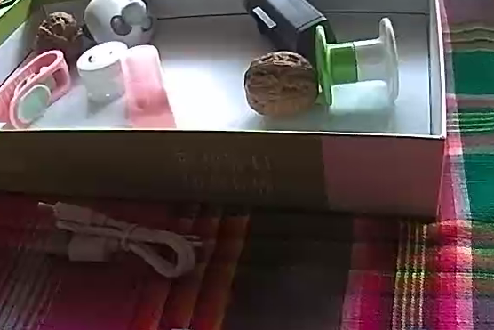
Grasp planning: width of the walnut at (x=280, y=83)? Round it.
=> approximately 1 inch
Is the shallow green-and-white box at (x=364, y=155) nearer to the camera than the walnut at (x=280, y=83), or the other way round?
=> the shallow green-and-white box
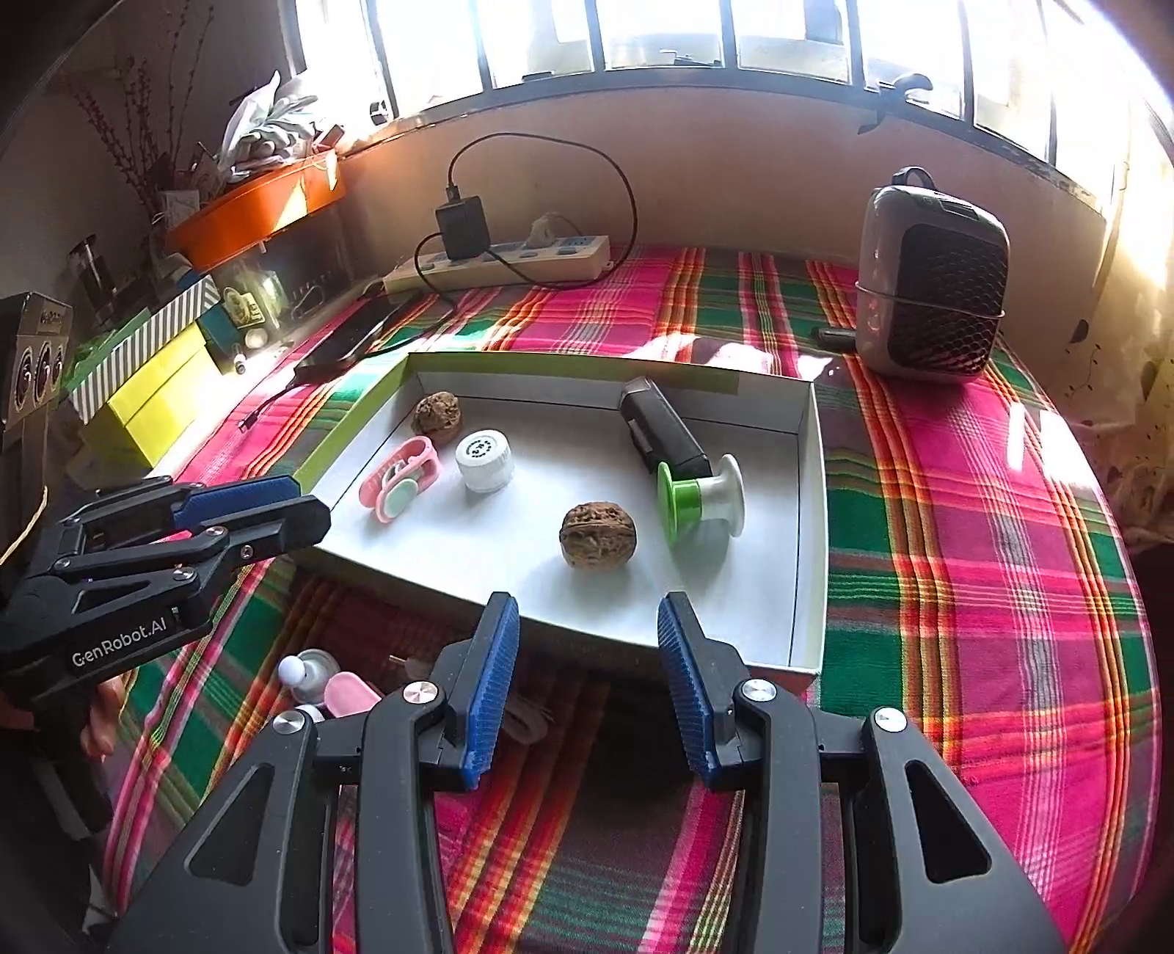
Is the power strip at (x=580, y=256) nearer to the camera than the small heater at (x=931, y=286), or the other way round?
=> the small heater
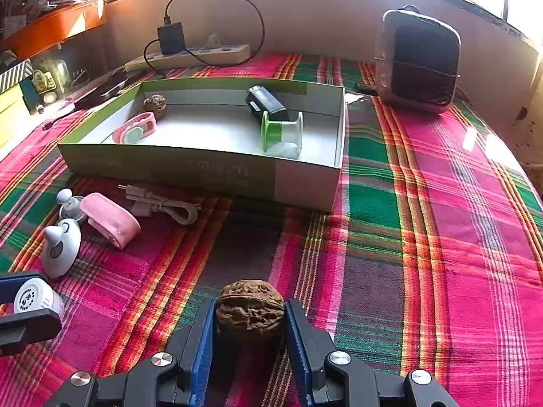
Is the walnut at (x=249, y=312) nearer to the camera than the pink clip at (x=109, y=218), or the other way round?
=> the walnut
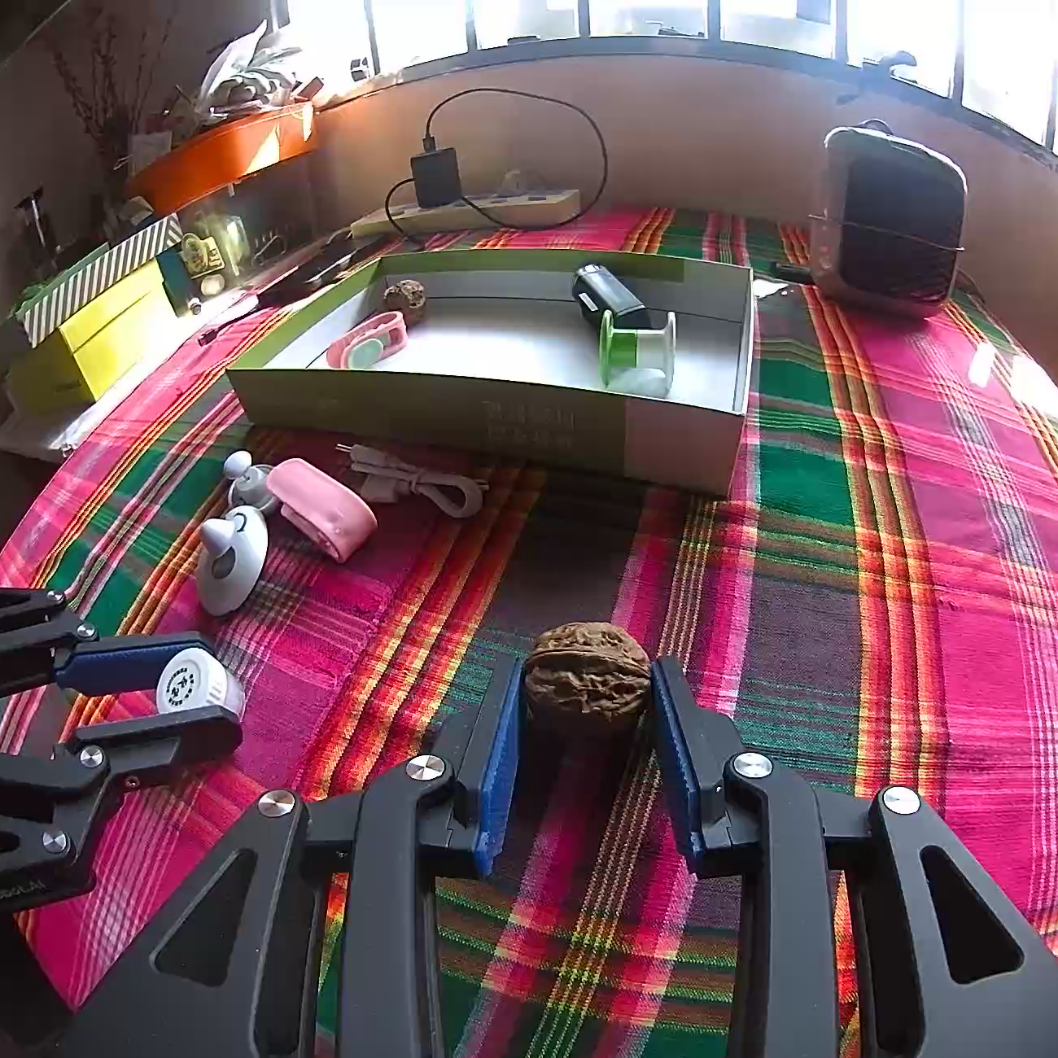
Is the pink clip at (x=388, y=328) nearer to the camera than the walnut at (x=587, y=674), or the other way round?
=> the walnut
